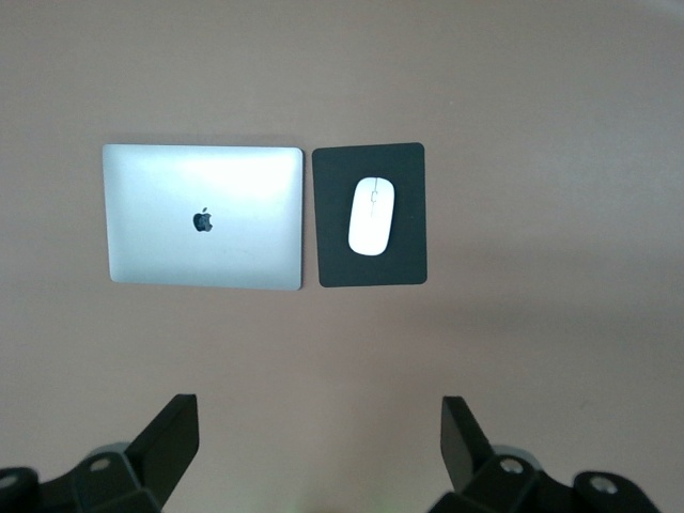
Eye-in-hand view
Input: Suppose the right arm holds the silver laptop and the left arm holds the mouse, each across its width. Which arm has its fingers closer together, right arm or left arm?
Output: left arm
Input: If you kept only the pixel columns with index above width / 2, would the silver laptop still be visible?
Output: no
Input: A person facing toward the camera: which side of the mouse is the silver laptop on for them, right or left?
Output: right
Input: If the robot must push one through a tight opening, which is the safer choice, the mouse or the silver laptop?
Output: the mouse
